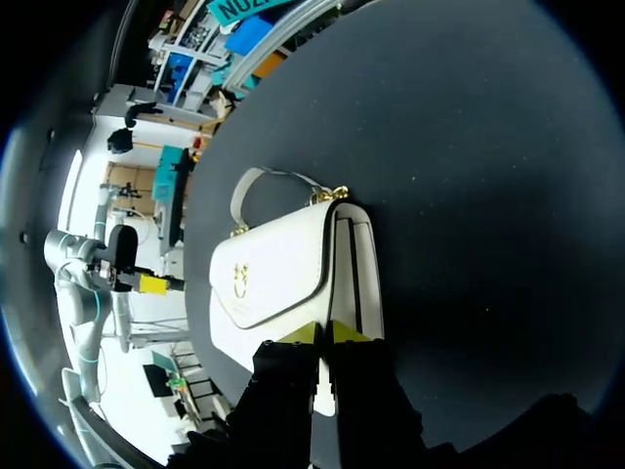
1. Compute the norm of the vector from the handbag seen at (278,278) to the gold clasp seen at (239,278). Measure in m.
0.059 meters
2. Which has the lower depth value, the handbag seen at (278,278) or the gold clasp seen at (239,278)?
The handbag
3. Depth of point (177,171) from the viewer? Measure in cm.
108.6 centimeters
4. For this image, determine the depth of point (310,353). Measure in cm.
7.4 centimeters
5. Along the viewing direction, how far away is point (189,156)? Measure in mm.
1154 millimeters
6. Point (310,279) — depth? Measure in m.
0.113 meters
